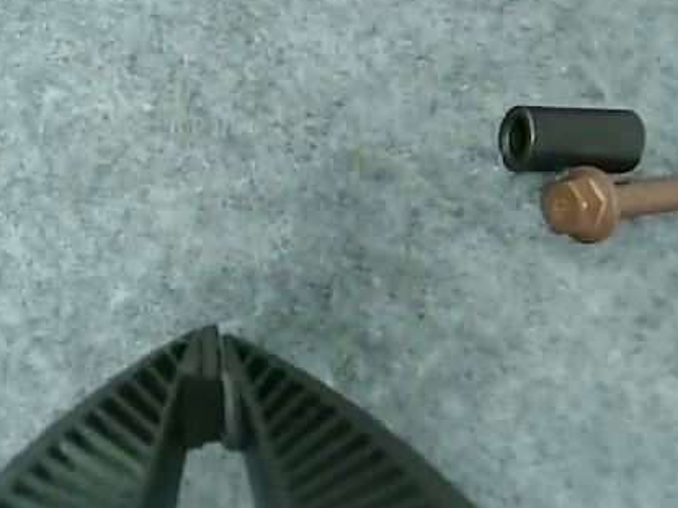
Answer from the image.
Query: the loose black sleeve, width
Give it in m.
Result: Width-wise, the loose black sleeve comes in at 0.016 m.
Query: Checking: how far is the loose black sleeve from my camera right now, in m?
Result: The camera depth at the loose black sleeve is 0.196 m.
Query: Where along the depth axis is the copper bolt, counting from the camera, in m?
Result: The camera sees the copper bolt at a depth of 0.199 m.
